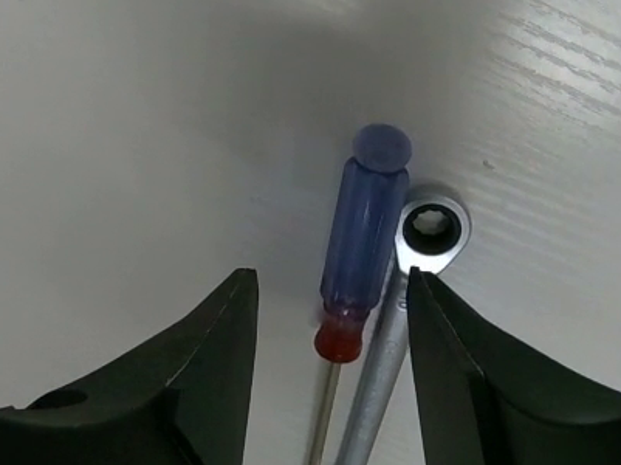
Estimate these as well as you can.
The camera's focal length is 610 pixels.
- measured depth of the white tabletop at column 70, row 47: 0.17 m
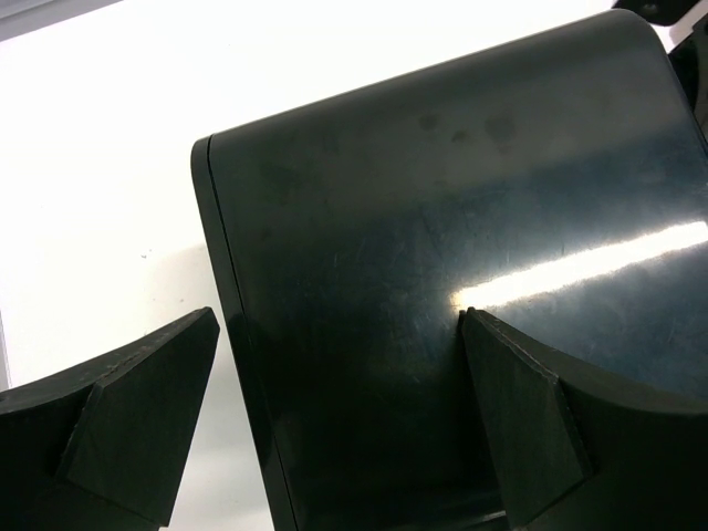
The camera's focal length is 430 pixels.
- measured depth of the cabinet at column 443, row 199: 0.16 m
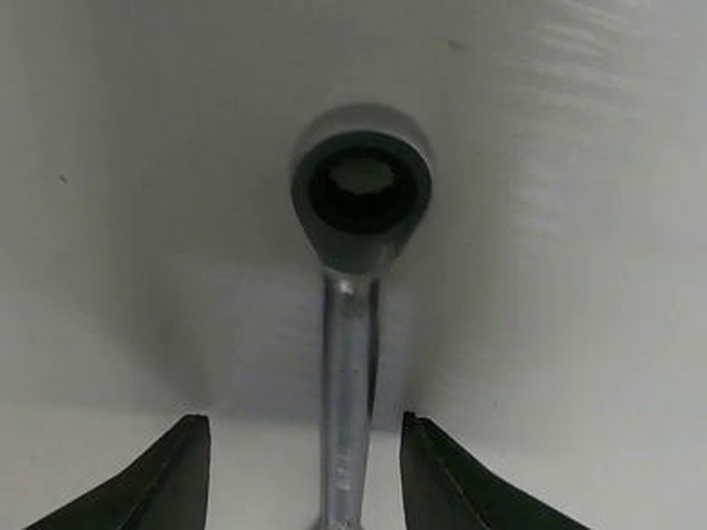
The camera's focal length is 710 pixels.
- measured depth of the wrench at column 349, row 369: 0.13 m
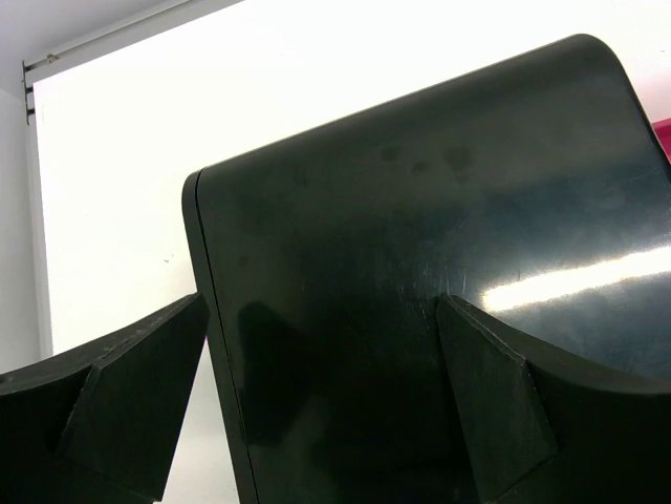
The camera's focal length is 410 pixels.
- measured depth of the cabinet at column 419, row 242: 0.16 m
